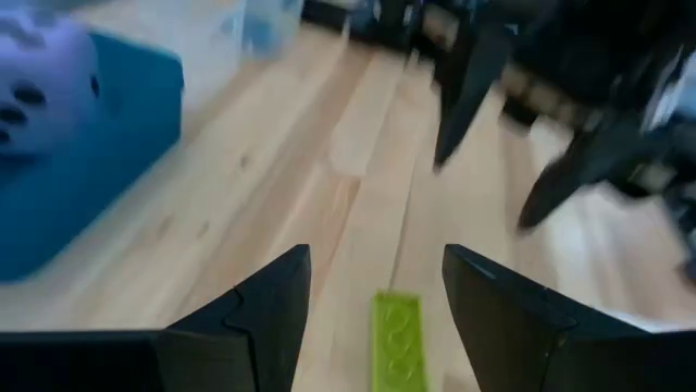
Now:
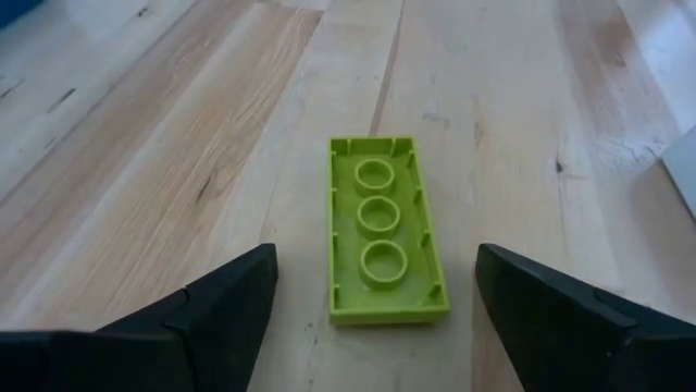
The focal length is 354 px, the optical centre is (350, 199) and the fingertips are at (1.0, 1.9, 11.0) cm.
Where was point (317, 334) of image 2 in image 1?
out of view
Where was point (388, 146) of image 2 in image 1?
[406, 300]
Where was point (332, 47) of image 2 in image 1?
[367, 211]
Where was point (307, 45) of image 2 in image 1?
[351, 208]
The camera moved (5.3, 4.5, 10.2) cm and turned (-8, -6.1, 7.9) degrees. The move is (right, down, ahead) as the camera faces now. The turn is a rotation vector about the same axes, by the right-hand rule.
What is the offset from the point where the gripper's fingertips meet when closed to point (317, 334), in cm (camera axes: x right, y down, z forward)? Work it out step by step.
In image 1: out of view, so can't triangulate
Depth ≈ 10.0 cm
Right of the camera = (x − centre x) × depth / focal length = (317 − 350) × 10.0 / 354 = -0.9 cm
Down from the camera = (y − centre y) × depth / focal length = (334 − 199) × 10.0 / 354 = 3.8 cm
Offset = (right, down, depth) − fingertips = (-0.9, 3.8, 10.0) − (1.0, 1.9, 11.0) = (-1.9, 1.9, -1.0) cm
Between the fingers? maybe
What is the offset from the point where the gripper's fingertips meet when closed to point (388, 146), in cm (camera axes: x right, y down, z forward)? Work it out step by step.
In image 1: (406, 300)
Lens distortion: small
Corrected for the turn = (406, 300) rotated by (8, 6.1, -7.9) degrees = (453, 239)
Parallax in y = 239 − 146 = 93 px
Pixels from centre = 239 − 199 = 40 px
Depth = (focal length × move down − pixels from centre × move ahead) / parallax = (354 × 4.5 − 40 × 10.2) / 93 = (1593 − 408) / 93 = 1185 / 93 = 12.7 cm
Right of the camera = (x − centre x) × depth / focal length = (388 − 350) × 12.7 / 354 = 1.4 cm
Down from the camera = (y − centre y) × depth / focal length = (146 − 199) × 12.7 / 354 = -1.9 cm
Offset = (right, down, depth) − fingertips = (1.4, -1.9, 12.7) − (1.0, 1.9, 11.0) = (0.4, -3.8, 1.7) cm
Between the fingers? no
